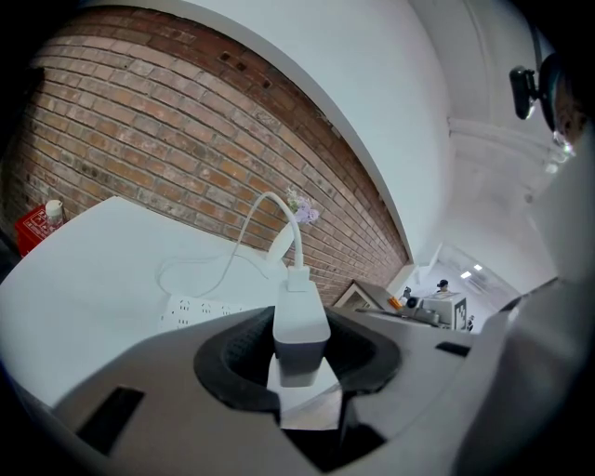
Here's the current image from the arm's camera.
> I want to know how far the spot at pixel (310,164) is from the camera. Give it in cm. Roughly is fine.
Depth: 61 centimetres.
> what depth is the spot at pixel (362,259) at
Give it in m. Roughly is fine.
Roughly 1.26 metres from the viewpoint.
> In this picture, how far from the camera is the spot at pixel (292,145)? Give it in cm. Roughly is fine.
The depth is 53 centimetres.
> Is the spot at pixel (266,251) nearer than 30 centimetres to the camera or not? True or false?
False.
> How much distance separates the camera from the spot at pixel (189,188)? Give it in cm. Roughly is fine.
Somewhere near 43 centimetres.
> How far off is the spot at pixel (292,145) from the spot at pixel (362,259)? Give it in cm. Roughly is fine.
114 centimetres or so.
